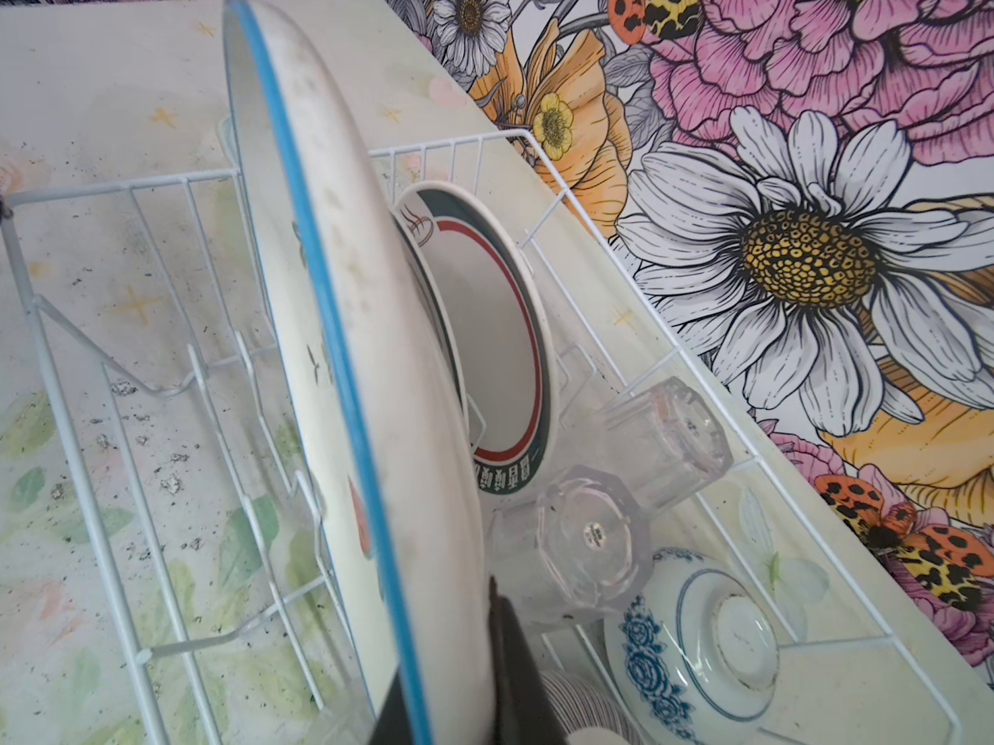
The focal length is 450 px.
1. In the image, should the blue-patterned white bowl at 690,642 move up or down to reach the dish rack at 700,524?
up
2. Looking at this wrist camera image, in which direction, left or right, would the blue-patterned white bowl at 690,642 have to be shifted to sit in line with the gripper?
left
3. If the gripper wants to line up with the dish rack at 700,524, which way should it move laterally?
right
4. When the blue-patterned white bowl at 690,642 is the comparison point, does the dish rack at 700,524 sit farther from the camera or closer to it?
farther
